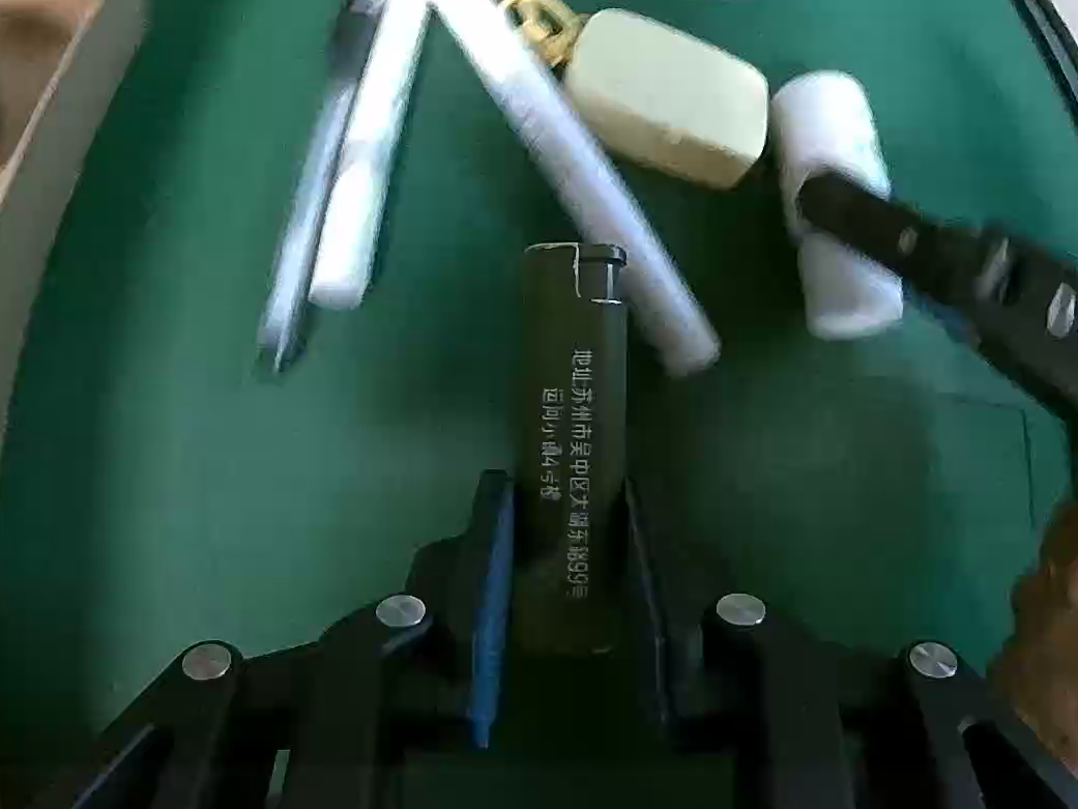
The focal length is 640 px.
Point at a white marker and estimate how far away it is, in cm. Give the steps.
Location: (573, 162)
Edge pixels: (549, 185), (602, 150)
Span in pixels = sqrt((602 - 549)^2 + (185 - 150)^2) = 64 px
Physical span ≈ 1.7 cm
Depth = focal length * physical span / span in pixels = 640 * 1.7 / 64 = 17.0 cm
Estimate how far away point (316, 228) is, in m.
0.141
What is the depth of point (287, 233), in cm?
14.0
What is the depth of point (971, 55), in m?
0.311
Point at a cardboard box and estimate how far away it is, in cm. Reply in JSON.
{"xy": [34, 162], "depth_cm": 9.5}
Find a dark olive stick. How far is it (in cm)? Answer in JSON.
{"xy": [573, 431], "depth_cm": 11.5}
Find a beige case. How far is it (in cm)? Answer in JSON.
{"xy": [666, 94], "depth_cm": 17.3}
